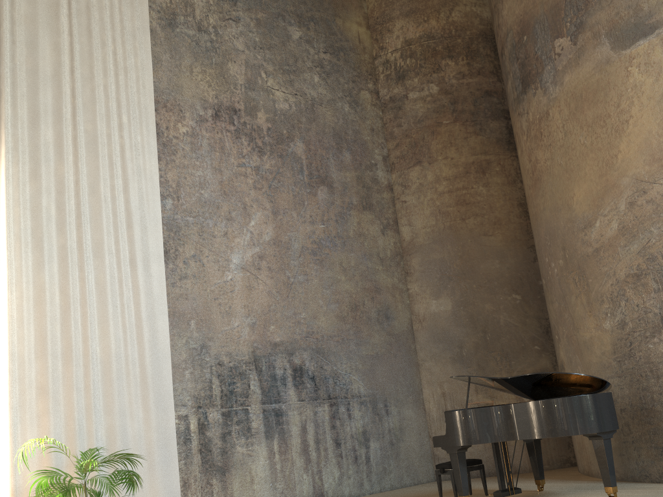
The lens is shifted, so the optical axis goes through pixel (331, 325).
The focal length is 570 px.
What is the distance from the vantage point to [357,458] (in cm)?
770

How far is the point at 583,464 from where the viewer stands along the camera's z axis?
7.06 m

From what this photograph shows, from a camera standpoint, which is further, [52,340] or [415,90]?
[415,90]

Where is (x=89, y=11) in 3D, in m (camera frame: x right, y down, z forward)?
(-2.84, -3.67, 6.67)

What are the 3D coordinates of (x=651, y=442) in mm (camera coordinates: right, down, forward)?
(3252, 1188, 5780)

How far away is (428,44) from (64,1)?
5.58 metres

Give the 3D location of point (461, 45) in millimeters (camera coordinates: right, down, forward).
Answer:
(2142, -4619, 9388)

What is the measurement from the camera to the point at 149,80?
697 cm

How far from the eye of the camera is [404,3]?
9.64 m

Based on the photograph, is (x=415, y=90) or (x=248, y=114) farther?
(x=415, y=90)

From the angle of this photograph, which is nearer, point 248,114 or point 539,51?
point 539,51

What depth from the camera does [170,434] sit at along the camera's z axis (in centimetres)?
619

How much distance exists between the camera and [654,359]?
5.72m

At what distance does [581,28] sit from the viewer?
21.1 ft

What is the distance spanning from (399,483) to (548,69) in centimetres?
570

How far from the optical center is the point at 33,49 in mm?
6217

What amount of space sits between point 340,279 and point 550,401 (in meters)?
3.88

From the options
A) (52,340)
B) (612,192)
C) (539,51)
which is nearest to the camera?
(52,340)

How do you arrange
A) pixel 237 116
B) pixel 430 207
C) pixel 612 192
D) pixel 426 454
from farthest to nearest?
1. pixel 430 207
2. pixel 426 454
3. pixel 237 116
4. pixel 612 192

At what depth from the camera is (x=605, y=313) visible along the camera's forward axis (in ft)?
20.6

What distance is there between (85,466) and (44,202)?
9.45ft

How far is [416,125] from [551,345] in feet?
13.5

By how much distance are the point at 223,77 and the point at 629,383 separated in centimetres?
639
